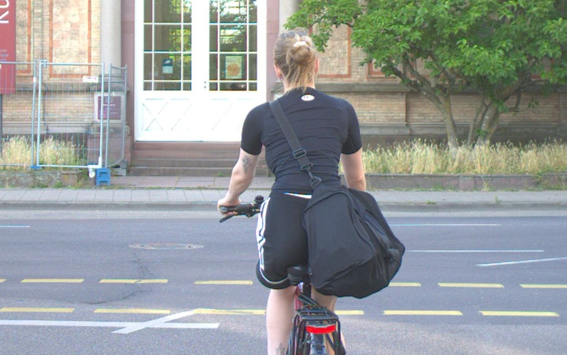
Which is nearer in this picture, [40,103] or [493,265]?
[493,265]

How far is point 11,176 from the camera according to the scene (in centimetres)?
3165

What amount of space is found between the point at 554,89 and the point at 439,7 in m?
6.13

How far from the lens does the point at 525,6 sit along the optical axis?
3082 cm

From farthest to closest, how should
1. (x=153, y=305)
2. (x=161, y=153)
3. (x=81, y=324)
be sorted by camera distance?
1. (x=161, y=153)
2. (x=153, y=305)
3. (x=81, y=324)

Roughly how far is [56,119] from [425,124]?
7344mm

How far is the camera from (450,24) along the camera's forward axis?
31.3 m

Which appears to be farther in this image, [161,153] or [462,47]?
[161,153]

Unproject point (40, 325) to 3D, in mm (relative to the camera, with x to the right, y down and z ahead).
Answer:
(-1676, 1014, 12477)

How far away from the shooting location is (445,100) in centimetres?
3616

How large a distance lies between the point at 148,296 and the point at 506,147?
22.2 metres

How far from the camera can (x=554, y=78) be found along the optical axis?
36.2 m

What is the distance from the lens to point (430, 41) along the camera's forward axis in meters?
31.3

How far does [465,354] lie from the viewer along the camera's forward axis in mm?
11350

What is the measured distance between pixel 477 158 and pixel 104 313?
19818mm

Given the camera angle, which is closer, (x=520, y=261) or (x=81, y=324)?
(x=81, y=324)

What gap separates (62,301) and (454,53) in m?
18.6

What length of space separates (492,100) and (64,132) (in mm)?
8564

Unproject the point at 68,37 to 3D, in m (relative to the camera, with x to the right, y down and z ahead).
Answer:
(-4.29, -2.76, 35.94)

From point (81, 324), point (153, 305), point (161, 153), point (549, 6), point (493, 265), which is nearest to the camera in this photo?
point (81, 324)

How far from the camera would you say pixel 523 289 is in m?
15.2

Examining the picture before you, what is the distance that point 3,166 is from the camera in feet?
105

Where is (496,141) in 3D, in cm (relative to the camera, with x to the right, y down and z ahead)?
(391, -66, 3329)
